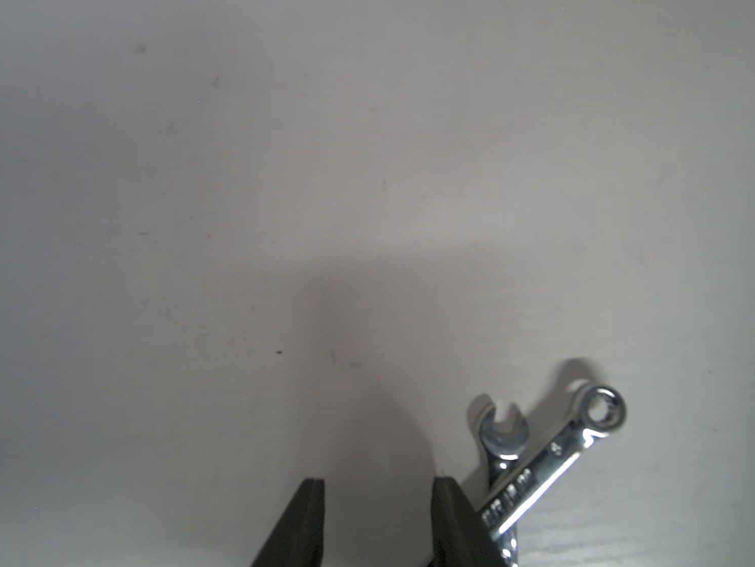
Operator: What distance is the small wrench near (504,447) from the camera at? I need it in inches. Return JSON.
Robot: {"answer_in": 3.9}
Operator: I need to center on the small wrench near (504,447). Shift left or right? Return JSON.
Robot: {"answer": "right"}
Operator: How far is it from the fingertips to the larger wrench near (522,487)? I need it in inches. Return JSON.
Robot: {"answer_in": 1.6}
